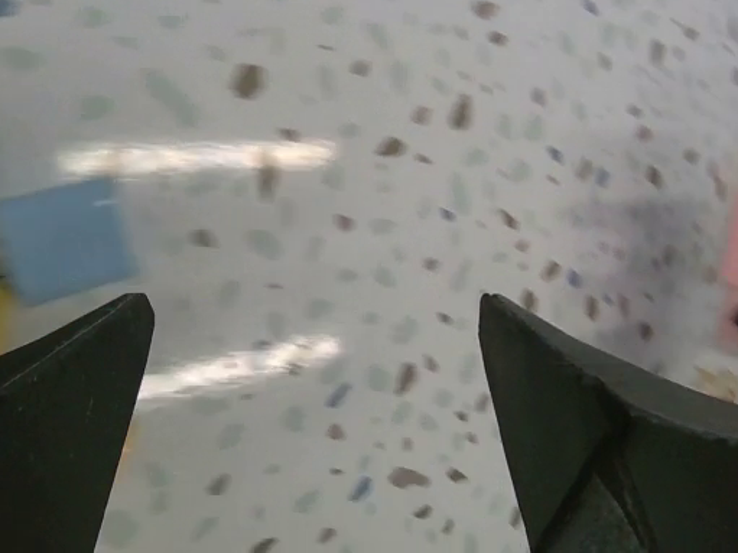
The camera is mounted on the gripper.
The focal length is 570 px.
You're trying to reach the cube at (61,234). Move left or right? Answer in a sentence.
With the gripper as reference, the cube at (61,234) sits to the left.
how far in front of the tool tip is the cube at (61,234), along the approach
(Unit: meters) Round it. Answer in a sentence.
Ignoring sideways offset, the cube at (61,234) is ahead of the fingertips along the gripper's axis by 0.05m.
